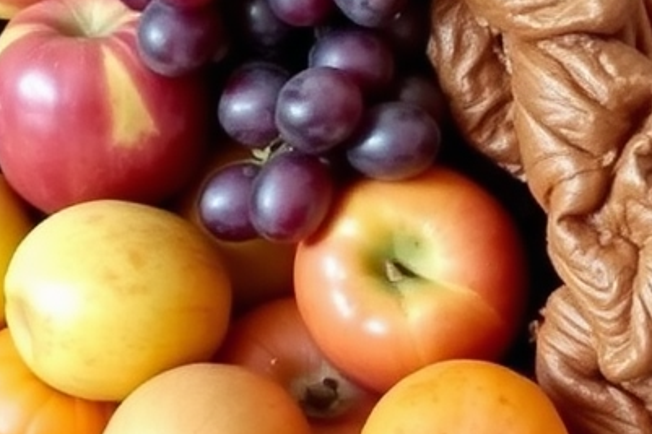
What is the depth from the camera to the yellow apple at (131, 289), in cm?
75.3
